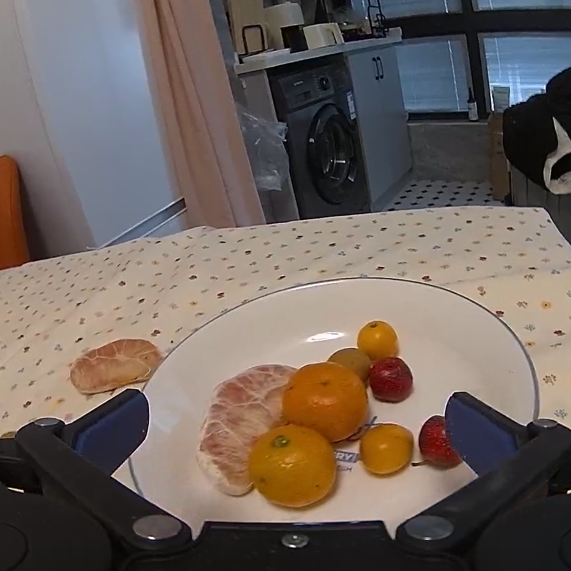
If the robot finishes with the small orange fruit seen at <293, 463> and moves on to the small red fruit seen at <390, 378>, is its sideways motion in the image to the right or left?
right

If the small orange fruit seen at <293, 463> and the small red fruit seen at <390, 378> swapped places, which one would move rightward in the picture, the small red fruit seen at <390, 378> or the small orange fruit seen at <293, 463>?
the small orange fruit

